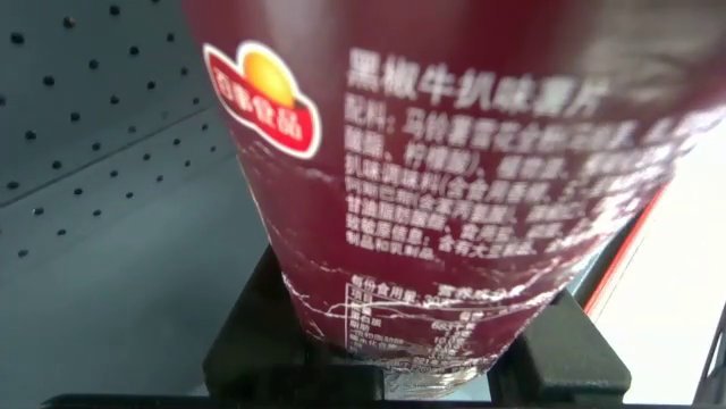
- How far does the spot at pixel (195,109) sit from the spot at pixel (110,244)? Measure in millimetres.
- Somewhere around 122 mm.
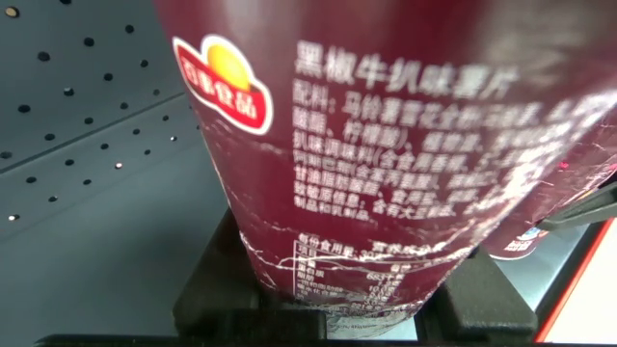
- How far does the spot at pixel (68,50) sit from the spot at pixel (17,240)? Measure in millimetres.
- Somewhere around 144 mm.
